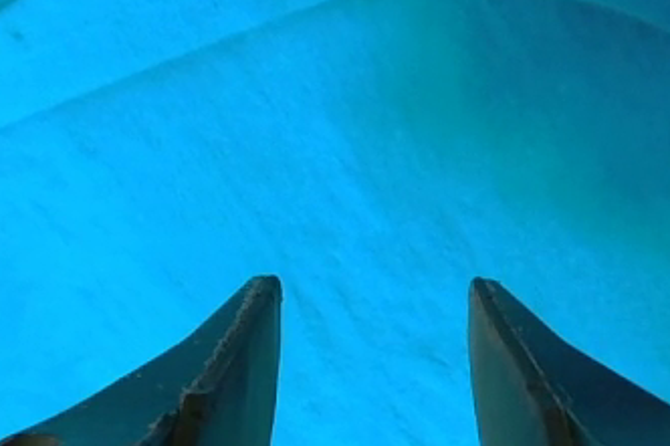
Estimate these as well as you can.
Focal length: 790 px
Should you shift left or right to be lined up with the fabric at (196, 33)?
Left
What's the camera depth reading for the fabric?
Roughly 7.1 inches
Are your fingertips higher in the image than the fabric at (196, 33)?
No
